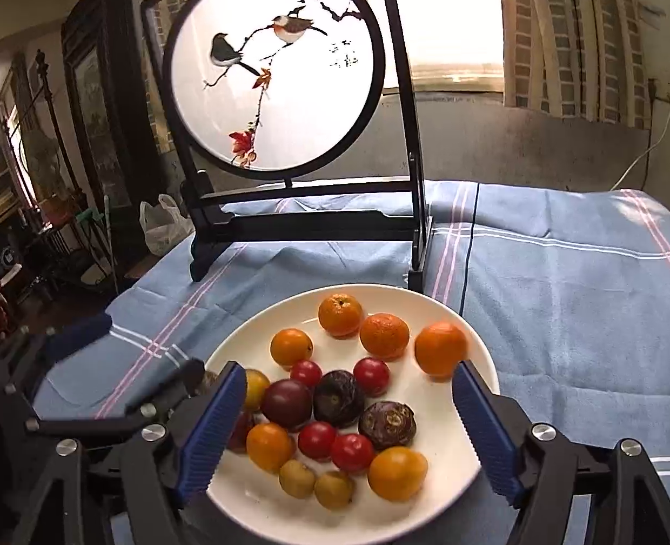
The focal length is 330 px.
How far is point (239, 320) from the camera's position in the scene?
0.393m

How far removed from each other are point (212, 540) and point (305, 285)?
317 millimetres

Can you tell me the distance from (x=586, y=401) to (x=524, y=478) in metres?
0.231

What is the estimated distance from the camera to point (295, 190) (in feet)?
1.404

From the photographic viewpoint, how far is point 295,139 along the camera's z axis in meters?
0.390

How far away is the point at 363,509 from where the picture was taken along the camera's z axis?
184mm

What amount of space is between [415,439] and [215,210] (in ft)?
1.518

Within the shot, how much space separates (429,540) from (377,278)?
0.302m

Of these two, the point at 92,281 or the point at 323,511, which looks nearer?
the point at 323,511

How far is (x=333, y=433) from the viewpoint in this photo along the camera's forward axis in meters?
0.218

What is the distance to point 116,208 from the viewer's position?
1.481 m

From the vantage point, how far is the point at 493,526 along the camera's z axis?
15.4 cm

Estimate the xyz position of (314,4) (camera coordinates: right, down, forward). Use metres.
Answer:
(-0.028, -0.301, 0.283)

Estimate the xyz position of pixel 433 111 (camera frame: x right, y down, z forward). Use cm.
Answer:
(30.0, -50.1, 91.5)

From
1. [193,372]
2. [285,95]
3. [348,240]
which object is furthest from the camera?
[348,240]

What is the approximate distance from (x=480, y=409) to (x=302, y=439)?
0.168 meters

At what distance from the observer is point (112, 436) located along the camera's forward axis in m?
0.099

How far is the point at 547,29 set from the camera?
498mm

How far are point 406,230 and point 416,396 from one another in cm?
22.1

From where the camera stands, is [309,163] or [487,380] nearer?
[487,380]

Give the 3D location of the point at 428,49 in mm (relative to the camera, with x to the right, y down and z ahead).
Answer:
(284, -703, 844)

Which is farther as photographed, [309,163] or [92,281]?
[92,281]

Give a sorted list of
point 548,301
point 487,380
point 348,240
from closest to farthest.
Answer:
point 487,380
point 548,301
point 348,240
